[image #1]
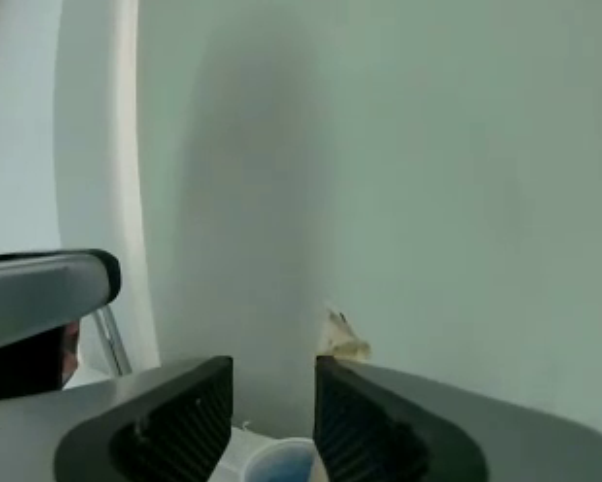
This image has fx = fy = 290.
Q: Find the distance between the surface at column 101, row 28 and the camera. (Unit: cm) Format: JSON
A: {"result_cm": 43.7}
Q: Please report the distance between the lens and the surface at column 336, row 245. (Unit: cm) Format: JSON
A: {"result_cm": 38.3}
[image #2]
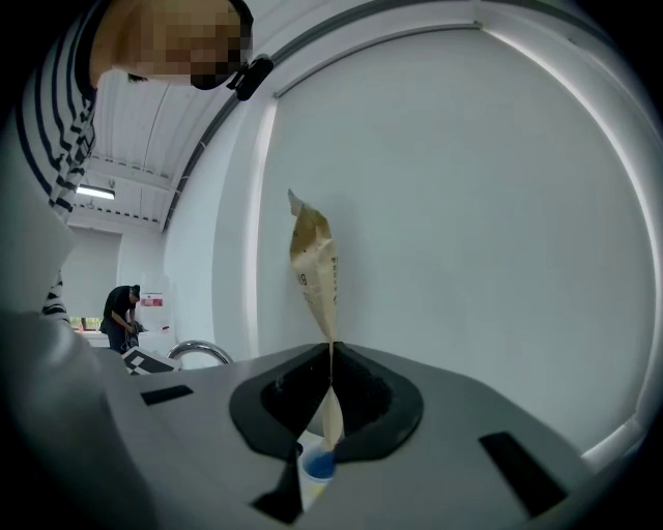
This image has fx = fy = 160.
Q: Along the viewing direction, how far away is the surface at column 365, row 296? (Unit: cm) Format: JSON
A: {"result_cm": 36.0}
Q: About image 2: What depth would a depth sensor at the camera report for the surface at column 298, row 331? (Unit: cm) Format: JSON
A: {"result_cm": 44.3}
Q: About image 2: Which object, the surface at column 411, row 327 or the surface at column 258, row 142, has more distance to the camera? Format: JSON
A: {"result": "surface at column 258, row 142"}
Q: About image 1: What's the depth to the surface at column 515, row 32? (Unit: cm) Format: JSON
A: {"result_cm": 24.8}
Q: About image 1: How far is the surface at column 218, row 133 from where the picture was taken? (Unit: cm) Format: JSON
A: {"result_cm": 43.2}
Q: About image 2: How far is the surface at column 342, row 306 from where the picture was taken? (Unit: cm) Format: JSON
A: {"result_cm": 38.5}
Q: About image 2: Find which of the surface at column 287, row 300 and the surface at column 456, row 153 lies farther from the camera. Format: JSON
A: {"result": "surface at column 287, row 300"}
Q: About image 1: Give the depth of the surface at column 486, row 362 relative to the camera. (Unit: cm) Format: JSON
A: {"result_cm": 32.9}
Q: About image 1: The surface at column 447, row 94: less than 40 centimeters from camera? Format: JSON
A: {"result": true}
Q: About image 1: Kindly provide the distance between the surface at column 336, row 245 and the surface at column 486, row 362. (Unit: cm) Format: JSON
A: {"result_cm": 24.2}
